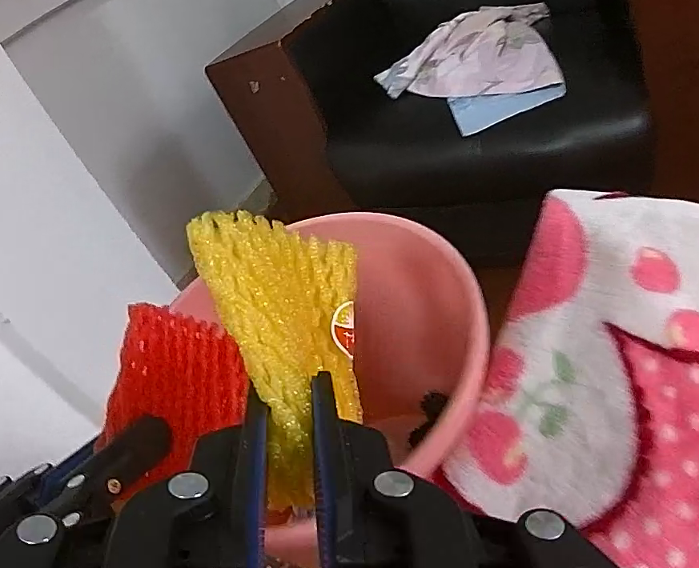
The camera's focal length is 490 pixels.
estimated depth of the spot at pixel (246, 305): 127 mm
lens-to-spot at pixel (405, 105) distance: 803 mm
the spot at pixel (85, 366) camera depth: 838 mm
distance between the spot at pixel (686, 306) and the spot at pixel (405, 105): 672 mm
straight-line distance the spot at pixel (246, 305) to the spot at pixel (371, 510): 67 mm
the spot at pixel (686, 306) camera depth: 216 mm
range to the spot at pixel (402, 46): 1066 mm
